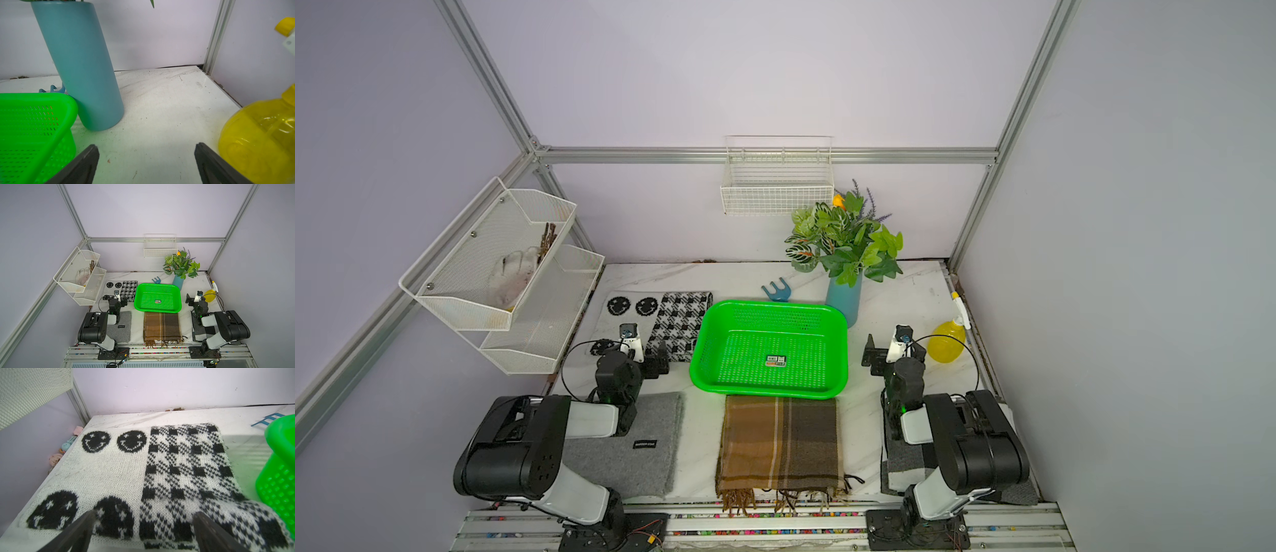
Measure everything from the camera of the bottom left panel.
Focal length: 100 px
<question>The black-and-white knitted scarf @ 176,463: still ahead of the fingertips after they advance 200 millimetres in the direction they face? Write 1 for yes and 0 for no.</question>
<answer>0</answer>
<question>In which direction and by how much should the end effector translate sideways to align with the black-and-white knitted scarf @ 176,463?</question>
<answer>right: 0.050 metres</answer>
